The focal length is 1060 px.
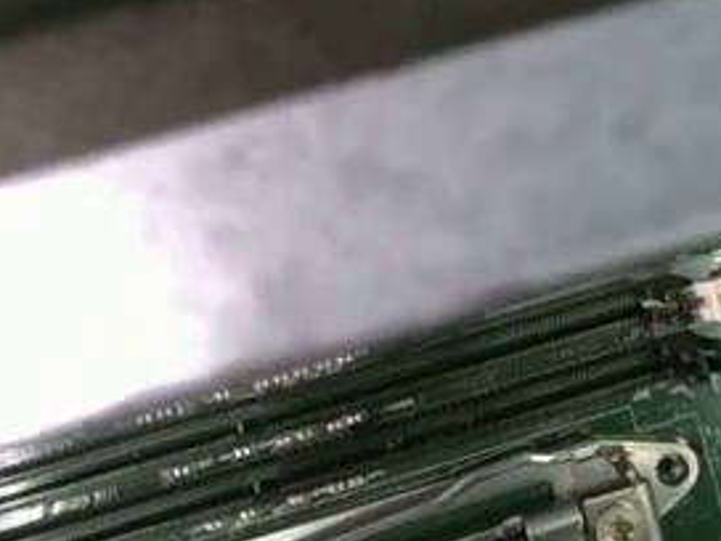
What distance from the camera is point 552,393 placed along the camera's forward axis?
175mm

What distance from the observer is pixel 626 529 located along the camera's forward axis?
0.17m

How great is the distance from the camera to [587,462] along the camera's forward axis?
17.6 centimetres

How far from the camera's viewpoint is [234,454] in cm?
17.7

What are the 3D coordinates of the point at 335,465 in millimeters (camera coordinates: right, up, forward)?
(-4, -32, 176)

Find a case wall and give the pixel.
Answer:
(467, 57)

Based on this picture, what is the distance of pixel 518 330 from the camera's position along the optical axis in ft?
0.57

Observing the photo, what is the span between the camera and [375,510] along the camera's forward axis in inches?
6.94

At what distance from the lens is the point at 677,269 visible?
171 millimetres

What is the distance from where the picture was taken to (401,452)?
0.18 m
